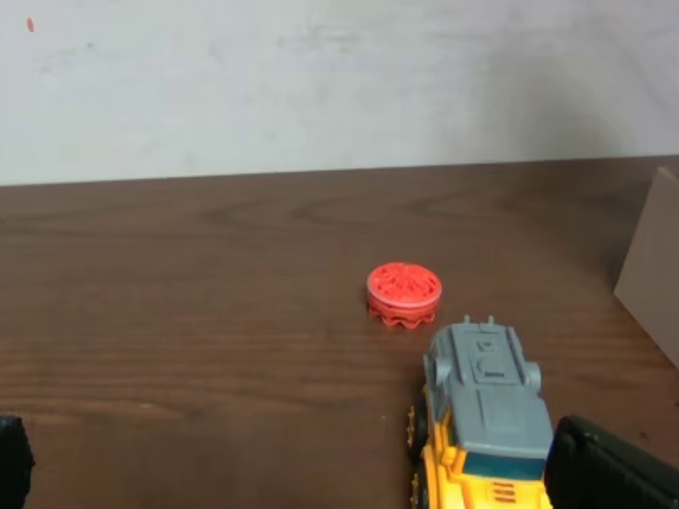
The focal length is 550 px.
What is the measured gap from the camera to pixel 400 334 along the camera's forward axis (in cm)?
38.5

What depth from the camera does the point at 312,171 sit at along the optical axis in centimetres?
61.9

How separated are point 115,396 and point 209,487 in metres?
0.092

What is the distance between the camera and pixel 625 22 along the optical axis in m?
0.584

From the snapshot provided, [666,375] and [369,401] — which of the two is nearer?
[369,401]

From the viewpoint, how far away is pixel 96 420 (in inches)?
12.08

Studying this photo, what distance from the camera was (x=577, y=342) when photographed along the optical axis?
38.6cm

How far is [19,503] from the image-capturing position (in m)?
0.089

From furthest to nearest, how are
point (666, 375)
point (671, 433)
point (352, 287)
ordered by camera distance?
point (352, 287) > point (666, 375) > point (671, 433)

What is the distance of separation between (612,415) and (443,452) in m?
0.144

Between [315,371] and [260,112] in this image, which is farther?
[260,112]

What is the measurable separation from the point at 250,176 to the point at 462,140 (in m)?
0.240

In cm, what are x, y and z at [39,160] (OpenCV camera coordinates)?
(-32.8, -10.2, 56.5)

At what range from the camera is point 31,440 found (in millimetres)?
291

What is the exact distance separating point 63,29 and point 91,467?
42.3cm

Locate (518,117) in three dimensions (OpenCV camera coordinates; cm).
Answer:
(19.3, -15.0, 62.1)

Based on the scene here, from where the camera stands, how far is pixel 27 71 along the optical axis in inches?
20.34

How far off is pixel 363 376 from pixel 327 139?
32.6 cm

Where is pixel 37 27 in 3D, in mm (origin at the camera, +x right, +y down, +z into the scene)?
(-292, -220, 498)

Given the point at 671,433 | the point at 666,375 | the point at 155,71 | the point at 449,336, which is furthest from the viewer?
the point at 155,71

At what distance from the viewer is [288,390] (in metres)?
0.336

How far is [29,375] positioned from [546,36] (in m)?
0.564
